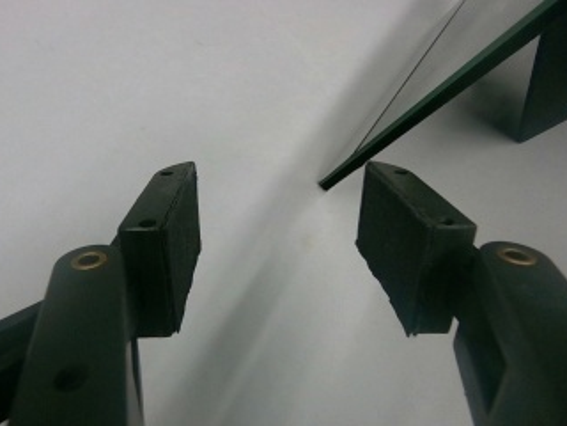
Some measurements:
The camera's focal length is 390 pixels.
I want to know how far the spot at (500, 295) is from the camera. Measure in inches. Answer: From the lens, the spot at (500, 295) is about 3 inches away.
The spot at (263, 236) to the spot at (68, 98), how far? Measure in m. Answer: The direct distance between the spot at (263, 236) and the spot at (68, 98) works out to 0.11 meters.
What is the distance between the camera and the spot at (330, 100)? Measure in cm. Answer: The depth of the spot at (330, 100) is 20 centimeters.
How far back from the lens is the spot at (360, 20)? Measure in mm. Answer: The spot at (360, 20) lies at roughly 244 millimeters from the camera.
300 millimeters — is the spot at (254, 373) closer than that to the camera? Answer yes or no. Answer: yes
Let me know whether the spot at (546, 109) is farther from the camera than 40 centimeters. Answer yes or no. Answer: no
